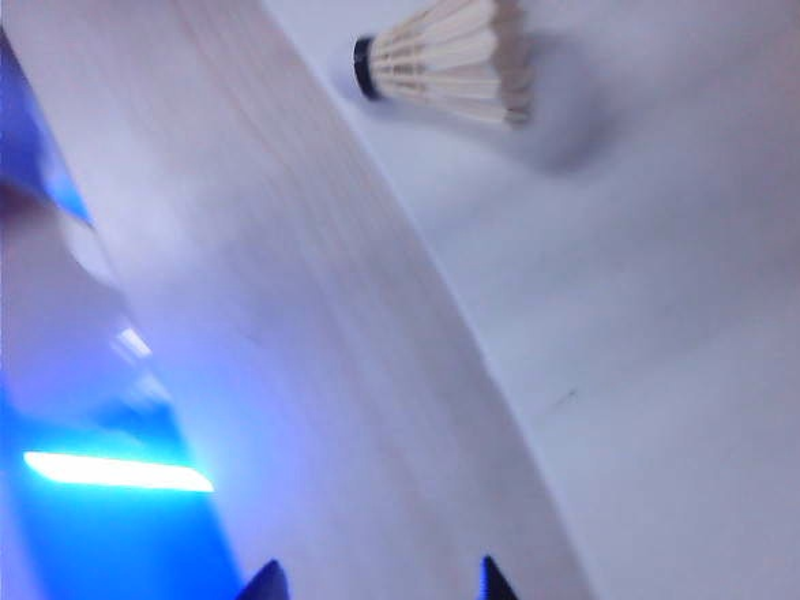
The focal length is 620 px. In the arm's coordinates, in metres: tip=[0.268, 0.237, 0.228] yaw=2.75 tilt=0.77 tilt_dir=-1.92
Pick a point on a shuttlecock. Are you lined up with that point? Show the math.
Shuttlecock: pixel (455, 57)
Where the gripper would land if lowered straight down: (447, 497)
Error right in the picture ≈ 0.004 m
Error up in the picture ≈ 0.179 m
Picture right, in the arm's axes = (cos(yaw), sin(yaw)) = (cos(2.75), sin(2.75)) = (-0.924, 0.382)
Picture up, in the arm's axes = (-sin(yaw), cos(yaw)) = (-0.382, -0.924)
Move = error right * picture right + error up * picture up = 0.004 * (-0.924, 0.382) + 0.179 * (-0.382, -0.924) = (-0.072, -0.164) m
Goal = tip + move = (0.268, 0.237) + (-0.072, -0.164) = (0.196, 0.073) m
Distance to move = sqrt((-0.072)^2 + (-0.164)^2) = 0.179 m
Lined up (within 0.02 m)? 0.179 >= 0.02, so no
